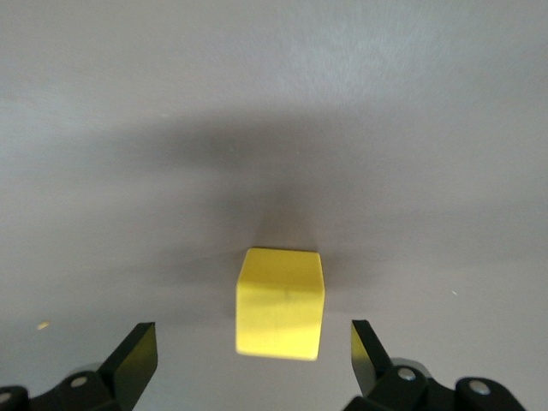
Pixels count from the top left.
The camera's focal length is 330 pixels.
To grasp the yellow block at 280,293, the gripper must open about 5 centimetres.
The distance between the lens and the yellow block at 280,293 is 19 centimetres.
